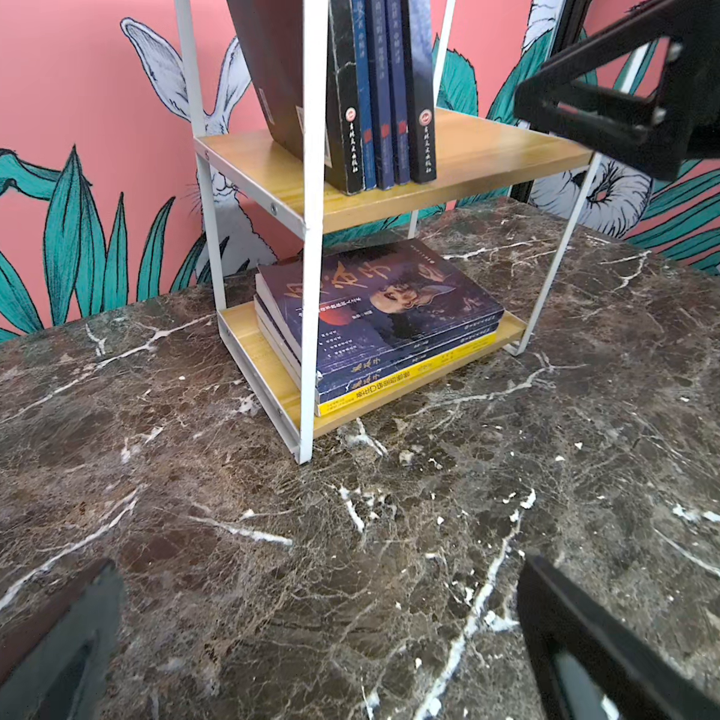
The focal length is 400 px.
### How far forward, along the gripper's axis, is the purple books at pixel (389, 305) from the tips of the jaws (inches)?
That'd be 12.3 in.

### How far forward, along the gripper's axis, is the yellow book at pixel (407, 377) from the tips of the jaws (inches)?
That'd be 10.4 in.

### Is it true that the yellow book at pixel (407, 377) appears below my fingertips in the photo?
No.

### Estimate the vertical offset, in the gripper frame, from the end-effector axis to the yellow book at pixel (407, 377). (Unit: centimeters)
In the gripper's own frame, the vertical correction needed to align with the yellow book at pixel (407, 377) is 10.4 cm down.

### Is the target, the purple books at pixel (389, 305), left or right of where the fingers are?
The purple books at pixel (389, 305)? right.

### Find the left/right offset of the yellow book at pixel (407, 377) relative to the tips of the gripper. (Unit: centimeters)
8.9 cm to the right or so.

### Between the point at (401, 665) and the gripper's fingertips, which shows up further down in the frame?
The point at (401, 665) is further down in the frame.

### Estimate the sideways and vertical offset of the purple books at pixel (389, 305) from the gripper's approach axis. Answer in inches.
Move 3.0 in to the right and 2.2 in down.

